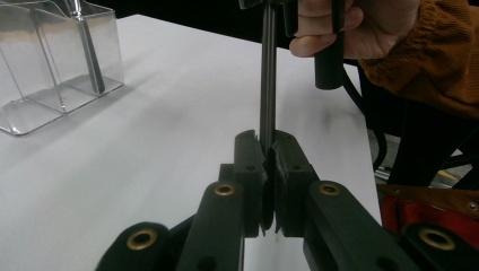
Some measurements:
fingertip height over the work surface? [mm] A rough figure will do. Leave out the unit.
83
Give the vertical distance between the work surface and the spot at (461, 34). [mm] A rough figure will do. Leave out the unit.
122
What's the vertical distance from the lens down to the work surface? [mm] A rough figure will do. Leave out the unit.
156
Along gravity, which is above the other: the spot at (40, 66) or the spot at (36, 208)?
spot at (40, 66)
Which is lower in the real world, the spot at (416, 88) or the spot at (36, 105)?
spot at (36, 105)
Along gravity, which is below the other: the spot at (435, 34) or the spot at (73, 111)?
spot at (73, 111)
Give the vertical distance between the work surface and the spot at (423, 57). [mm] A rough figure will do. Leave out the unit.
96
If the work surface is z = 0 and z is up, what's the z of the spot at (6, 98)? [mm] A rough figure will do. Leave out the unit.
38
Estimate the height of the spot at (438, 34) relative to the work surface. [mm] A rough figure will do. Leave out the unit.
118
